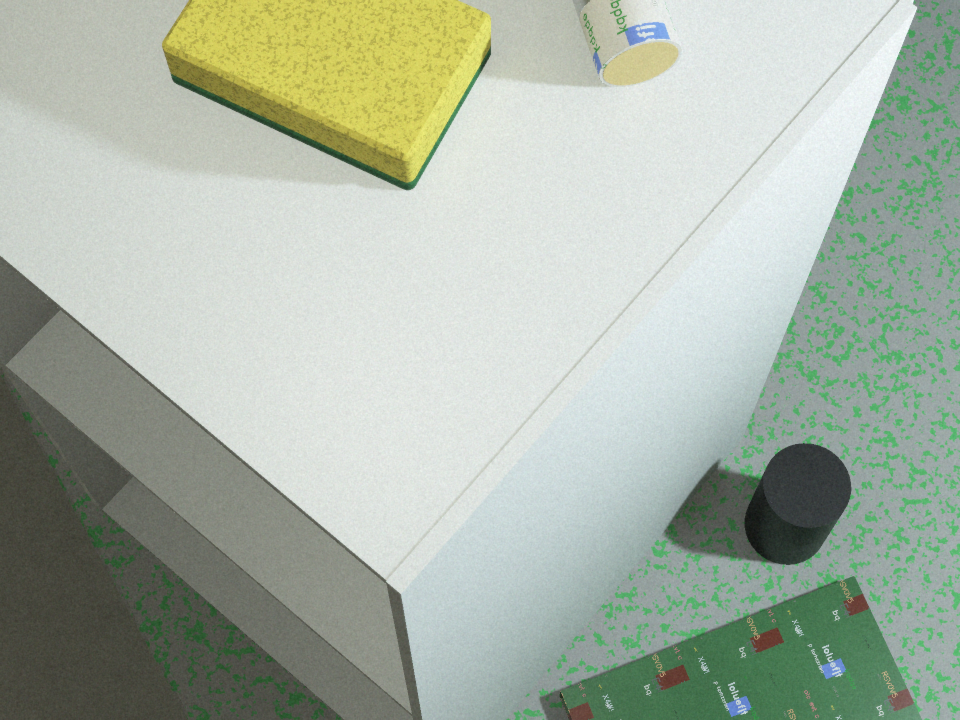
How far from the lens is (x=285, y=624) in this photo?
1.219 m

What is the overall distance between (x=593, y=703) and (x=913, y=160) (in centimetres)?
44.2

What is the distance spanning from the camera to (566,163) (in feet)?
2.410

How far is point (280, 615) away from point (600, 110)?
57.0cm

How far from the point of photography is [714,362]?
936 mm

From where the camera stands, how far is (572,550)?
95.7 centimetres

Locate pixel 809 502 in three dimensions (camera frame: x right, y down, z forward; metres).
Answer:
(0.197, 0.085, 1.161)

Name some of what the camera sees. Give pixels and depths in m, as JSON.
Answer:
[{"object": "sponge", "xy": [338, 72], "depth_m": 0.716}]

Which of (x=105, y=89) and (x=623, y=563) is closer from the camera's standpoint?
(x=105, y=89)

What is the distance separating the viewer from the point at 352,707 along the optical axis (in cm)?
120.1

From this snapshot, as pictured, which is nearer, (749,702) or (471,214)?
(471,214)

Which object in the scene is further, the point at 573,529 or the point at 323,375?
the point at 573,529

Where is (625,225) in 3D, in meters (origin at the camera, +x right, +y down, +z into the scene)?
(0.054, -0.050, 0.726)

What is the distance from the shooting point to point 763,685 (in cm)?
119.5

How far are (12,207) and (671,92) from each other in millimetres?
254

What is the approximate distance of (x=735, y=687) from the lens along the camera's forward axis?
47.02 inches

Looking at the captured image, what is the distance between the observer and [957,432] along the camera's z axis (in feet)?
4.167

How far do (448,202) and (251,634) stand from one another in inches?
21.89
